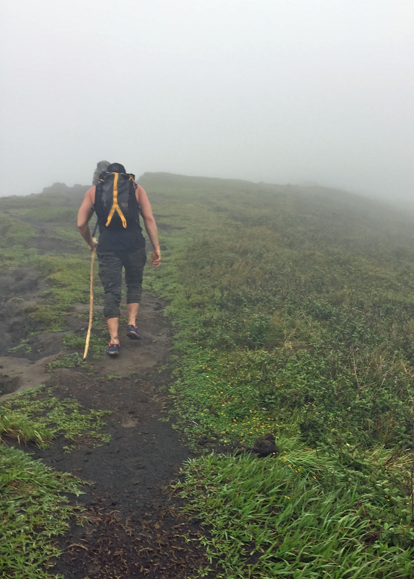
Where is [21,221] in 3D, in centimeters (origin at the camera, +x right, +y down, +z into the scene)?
(-796, -293, 1625)

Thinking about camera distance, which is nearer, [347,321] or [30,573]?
[30,573]

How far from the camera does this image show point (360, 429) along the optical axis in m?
4.03

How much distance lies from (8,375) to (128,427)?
2.05 m

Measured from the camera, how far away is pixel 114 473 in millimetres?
3129

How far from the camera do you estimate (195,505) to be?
274 cm

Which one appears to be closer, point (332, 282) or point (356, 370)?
point (356, 370)

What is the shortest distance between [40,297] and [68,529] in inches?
258

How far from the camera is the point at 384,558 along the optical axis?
2400 mm

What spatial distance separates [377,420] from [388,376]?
115cm

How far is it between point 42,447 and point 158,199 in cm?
2174

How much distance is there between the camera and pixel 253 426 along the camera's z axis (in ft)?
12.8

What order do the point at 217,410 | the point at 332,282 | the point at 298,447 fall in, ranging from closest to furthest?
1. the point at 298,447
2. the point at 217,410
3. the point at 332,282

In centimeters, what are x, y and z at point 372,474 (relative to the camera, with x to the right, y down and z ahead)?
(130, 146, 300)

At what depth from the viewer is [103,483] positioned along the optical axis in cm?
298

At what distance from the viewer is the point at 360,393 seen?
4.53 m

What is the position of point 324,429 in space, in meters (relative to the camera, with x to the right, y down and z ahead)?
(1.20, 1.42, 3.85)

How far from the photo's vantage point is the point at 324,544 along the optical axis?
238cm

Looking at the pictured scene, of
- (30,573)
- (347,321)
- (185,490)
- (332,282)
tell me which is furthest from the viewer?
(332,282)

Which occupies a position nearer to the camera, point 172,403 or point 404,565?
point 404,565

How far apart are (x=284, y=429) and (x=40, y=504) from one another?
2298 mm

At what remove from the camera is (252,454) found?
3283mm

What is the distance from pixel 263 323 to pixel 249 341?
42 cm
